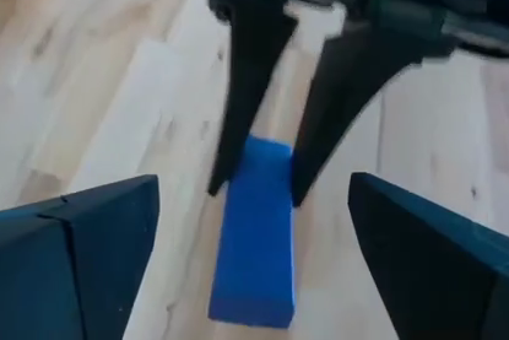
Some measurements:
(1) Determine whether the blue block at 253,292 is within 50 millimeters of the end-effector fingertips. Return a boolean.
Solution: True
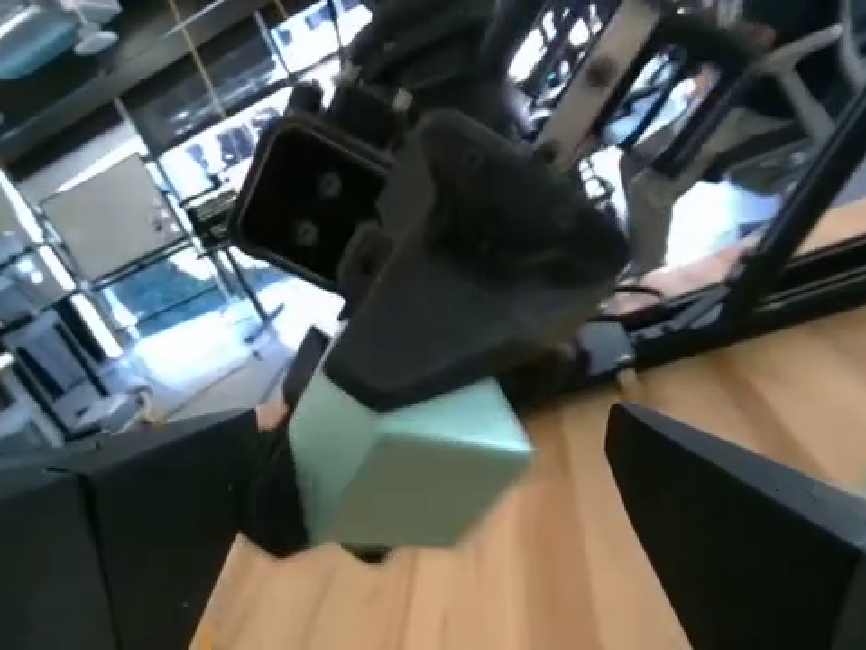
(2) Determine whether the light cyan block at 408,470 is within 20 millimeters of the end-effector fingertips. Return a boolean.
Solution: True
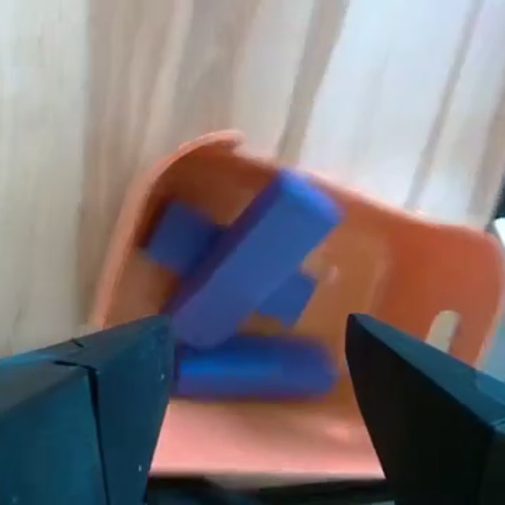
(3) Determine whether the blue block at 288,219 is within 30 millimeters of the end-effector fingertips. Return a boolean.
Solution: False
